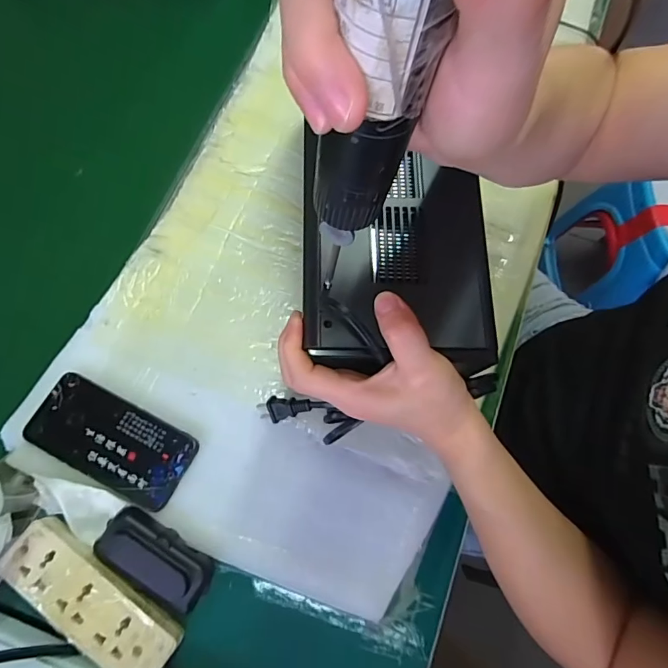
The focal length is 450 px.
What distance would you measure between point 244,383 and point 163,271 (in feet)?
0.517

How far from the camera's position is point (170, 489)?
1.399 ft

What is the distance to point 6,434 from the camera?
1.430 feet

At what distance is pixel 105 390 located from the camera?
0.447 metres

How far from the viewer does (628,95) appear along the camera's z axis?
0.307 m

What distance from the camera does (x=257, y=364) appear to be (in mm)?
472

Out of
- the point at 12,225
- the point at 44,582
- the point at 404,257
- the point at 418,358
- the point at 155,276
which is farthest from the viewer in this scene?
the point at 12,225

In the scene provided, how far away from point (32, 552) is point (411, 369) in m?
0.380

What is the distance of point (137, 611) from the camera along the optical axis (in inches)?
15.21

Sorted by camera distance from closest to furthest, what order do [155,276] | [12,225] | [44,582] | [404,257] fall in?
1. [404,257]
2. [44,582]
3. [155,276]
4. [12,225]

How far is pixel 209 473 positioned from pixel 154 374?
11.5 centimetres

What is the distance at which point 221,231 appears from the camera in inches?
20.22

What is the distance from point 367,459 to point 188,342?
0.225m

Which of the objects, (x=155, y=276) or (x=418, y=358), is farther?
(x=155, y=276)

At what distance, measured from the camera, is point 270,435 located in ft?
1.492

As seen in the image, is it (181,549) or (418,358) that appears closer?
(418,358)

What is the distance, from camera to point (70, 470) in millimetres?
423

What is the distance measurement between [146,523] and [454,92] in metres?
0.431

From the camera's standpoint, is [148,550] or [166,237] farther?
[166,237]

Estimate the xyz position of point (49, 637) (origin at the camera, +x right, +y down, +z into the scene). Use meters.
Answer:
(-0.252, 0.269, 0.395)

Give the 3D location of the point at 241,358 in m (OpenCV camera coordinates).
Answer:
(-0.098, 0.026, 0.473)

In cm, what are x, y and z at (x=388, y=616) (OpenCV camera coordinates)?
(5.2, 26.8, 42.3)

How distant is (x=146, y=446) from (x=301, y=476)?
0.155 m
